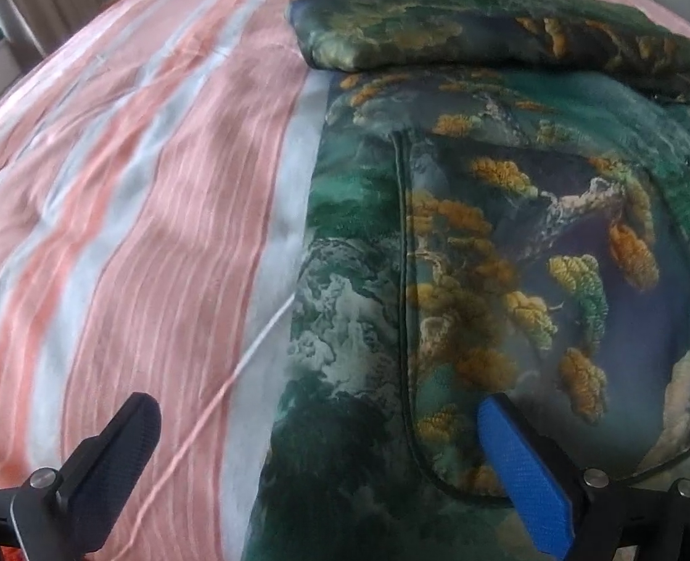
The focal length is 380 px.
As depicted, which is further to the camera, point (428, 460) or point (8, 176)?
point (8, 176)

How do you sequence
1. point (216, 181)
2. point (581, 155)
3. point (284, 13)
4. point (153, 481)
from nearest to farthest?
point (153, 481) < point (581, 155) < point (216, 181) < point (284, 13)

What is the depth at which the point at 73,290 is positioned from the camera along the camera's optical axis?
18.5cm

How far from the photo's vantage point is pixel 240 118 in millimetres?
255

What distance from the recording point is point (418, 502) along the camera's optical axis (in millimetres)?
99

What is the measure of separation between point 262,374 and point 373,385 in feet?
0.20

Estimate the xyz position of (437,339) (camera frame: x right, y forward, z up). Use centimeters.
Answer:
(3.1, 12.4, -2.0)

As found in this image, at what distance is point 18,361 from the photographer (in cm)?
16.0

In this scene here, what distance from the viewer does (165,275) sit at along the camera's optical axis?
18.6 centimetres

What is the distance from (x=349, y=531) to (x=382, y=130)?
172 mm

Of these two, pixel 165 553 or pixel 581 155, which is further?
pixel 581 155

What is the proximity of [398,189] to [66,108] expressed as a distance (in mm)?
410

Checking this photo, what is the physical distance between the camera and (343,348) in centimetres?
12.0

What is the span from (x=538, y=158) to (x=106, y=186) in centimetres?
27.7

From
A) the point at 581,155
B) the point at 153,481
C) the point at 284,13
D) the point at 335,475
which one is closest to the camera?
the point at 335,475

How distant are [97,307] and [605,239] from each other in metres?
0.26

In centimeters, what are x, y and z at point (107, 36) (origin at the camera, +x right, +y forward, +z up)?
(-38.8, 45.0, 41.8)

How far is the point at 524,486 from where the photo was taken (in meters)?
0.08

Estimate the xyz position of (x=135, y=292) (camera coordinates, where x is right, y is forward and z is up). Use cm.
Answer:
(-11.1, 18.1, -0.6)

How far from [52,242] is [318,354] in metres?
0.22

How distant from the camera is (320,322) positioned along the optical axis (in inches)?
4.99

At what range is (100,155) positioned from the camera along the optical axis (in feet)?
0.83

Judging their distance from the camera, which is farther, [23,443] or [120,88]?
[120,88]
